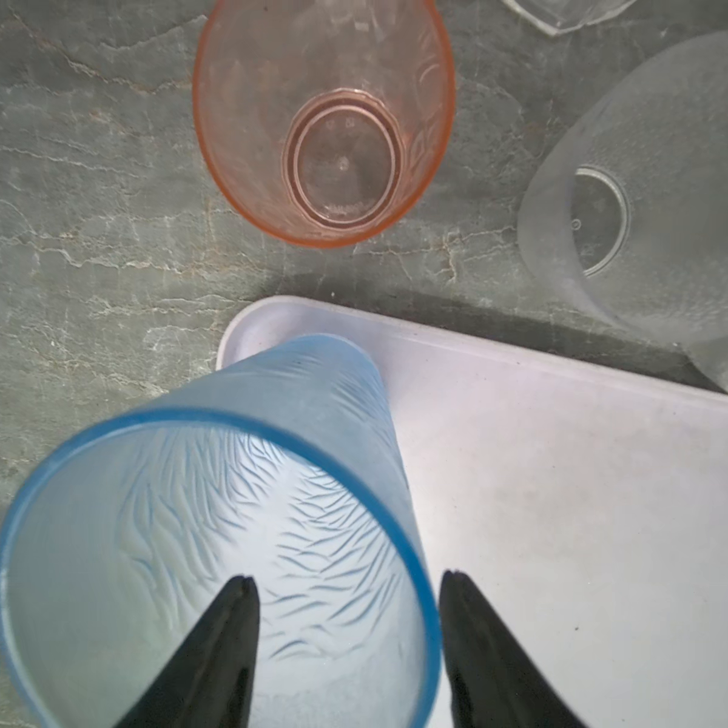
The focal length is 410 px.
Operator: Camera view: the tray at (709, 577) left or right of the gripper?
Robot: Right
Operator: For this image, determine the depth of the tray. Round it.
Robot: ~21 centimetres
